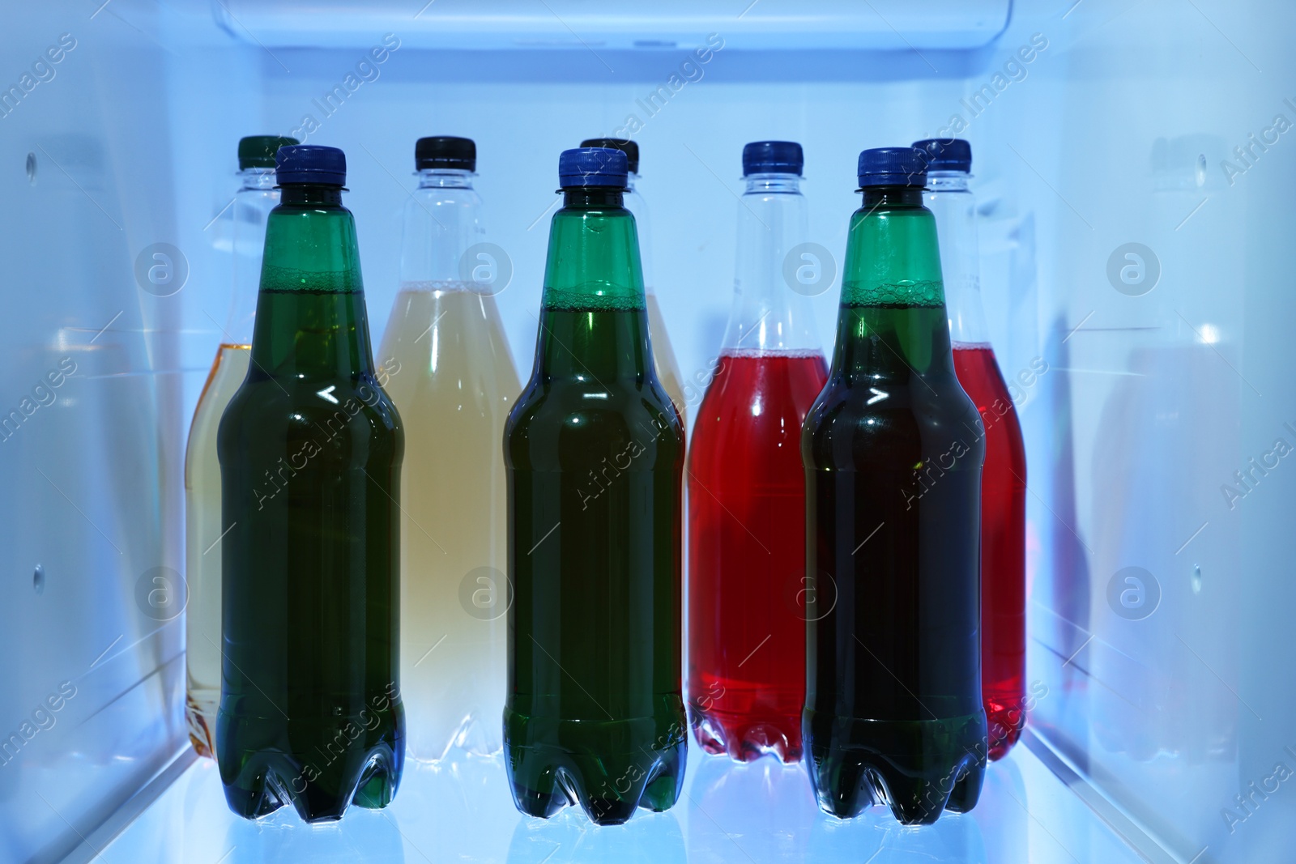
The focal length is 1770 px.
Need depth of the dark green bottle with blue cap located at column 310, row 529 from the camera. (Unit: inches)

31.9 inches.

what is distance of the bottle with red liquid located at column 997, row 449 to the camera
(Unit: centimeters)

92.0 centimeters.

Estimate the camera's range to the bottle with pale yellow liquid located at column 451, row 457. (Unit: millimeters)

898 millimeters.

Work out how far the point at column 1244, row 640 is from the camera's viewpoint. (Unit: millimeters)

764 millimeters.

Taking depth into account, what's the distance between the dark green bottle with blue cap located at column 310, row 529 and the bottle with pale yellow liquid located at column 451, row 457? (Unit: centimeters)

10.9 centimeters.

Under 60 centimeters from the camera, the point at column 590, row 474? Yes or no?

No.

